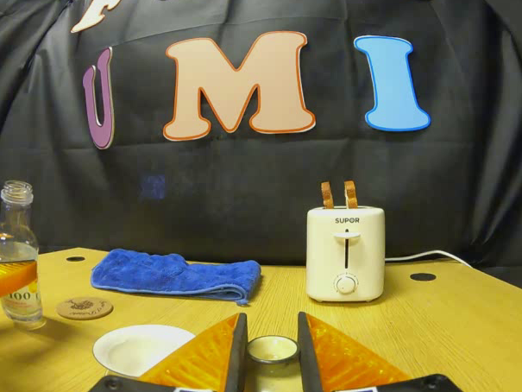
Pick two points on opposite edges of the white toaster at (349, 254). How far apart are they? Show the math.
Actual size ≈ 12.6 cm
Endpoints: (306, 254), (384, 254)
Apparent size = 384 − 306 = 78 px
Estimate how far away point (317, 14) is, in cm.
61.8
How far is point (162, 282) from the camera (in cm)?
46.1
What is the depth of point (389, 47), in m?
0.590
